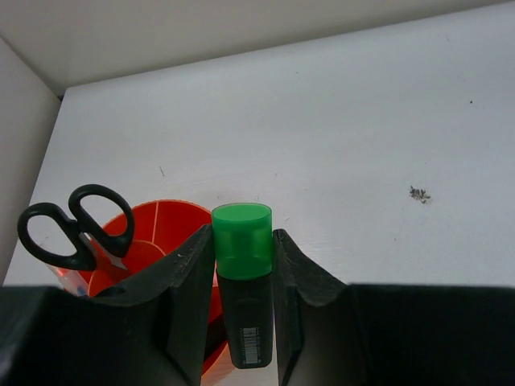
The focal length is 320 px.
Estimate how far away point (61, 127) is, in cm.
47.8
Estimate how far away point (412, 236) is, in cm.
29.8
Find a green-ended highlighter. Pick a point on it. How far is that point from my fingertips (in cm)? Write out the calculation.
Where the fingertips would meet: pixel (242, 233), depth ~ 14.9 cm
Green-ended highlighter: pixel (242, 225), depth ~ 12.7 cm
Ahead = object depth - fingertip depth = 12.7 - 14.9 = -2.2 cm
Right of the fingertips ~ 0.1 cm
Down from the fingertips ~ -0.6 cm
Total distance = sqrt(ahead**2 + right**2 + down**2) = sqrt((-2.2)**2 + 0.1**2 + (-0.6)**2) = 2.3 cm
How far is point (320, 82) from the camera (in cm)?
40.7
